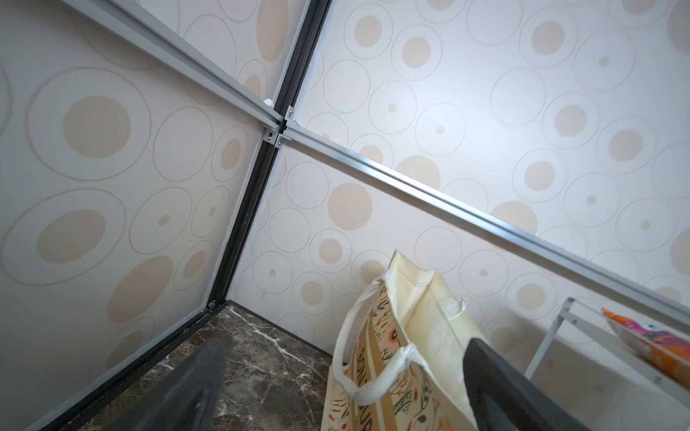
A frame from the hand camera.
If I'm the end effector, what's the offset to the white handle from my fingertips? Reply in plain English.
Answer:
Head 2.8 cm to the right, 16.9 cm down and 7.9 cm forward.
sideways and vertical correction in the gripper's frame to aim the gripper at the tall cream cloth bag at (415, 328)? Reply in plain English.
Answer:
Aligning the claw with the tall cream cloth bag at (415, 328) in the tool frame takes 12.6 cm to the right and 24.9 cm down.
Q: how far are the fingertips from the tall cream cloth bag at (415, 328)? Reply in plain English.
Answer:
The fingertips are 35.4 cm from the tall cream cloth bag.
